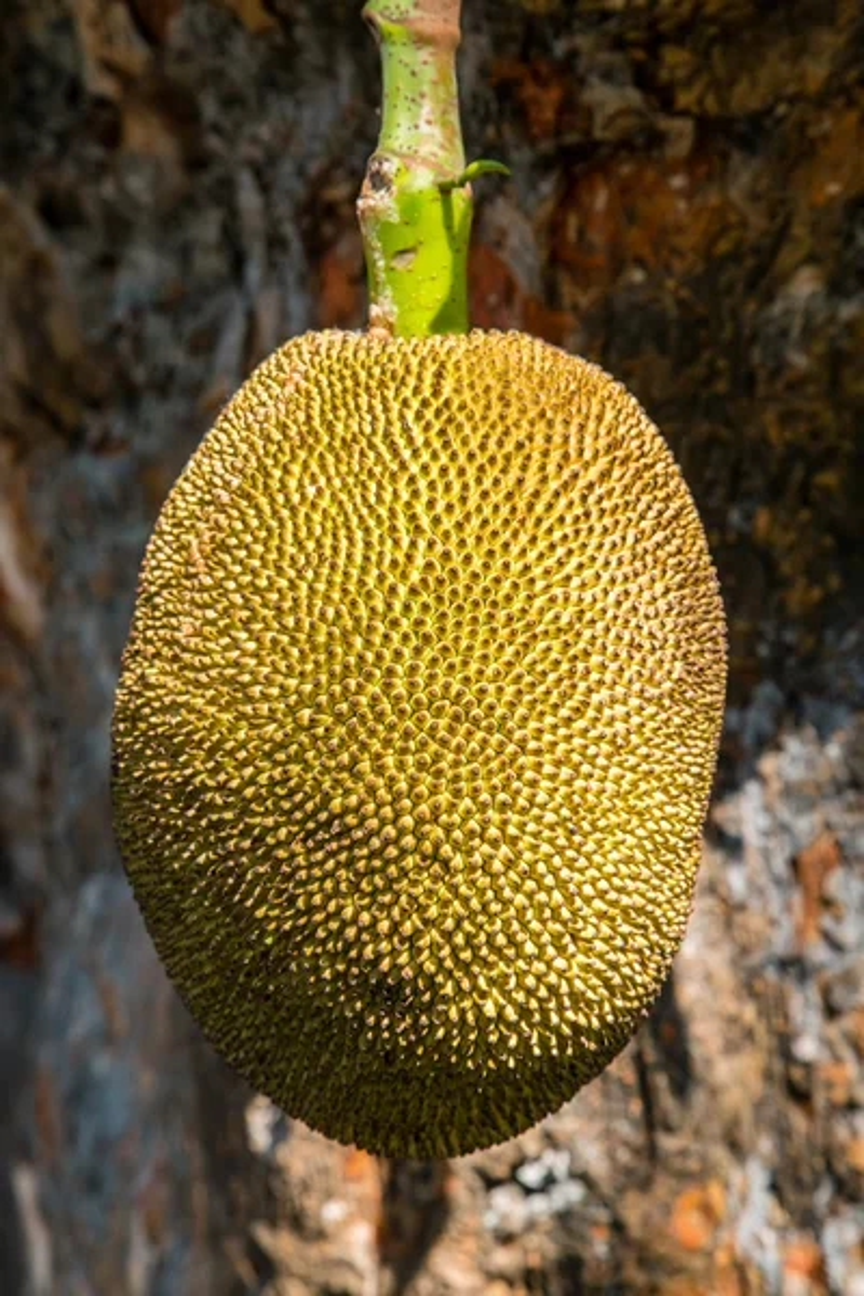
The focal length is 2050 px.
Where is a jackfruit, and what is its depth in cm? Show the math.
Position in the image: (420, 733)
Edges: (400, 1154), (446, 338)
Size in pixels = sqrt((446 - 400)**2 + (1154 - 338)**2) = 817 px
True size ~ 35.0 cm
Depth = focal length * true size / size in pixels = 2050 * 35.0 / 817 = 87.8 cm
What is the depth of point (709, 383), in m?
1.17
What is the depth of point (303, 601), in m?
0.88
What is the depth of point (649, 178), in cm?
113.4
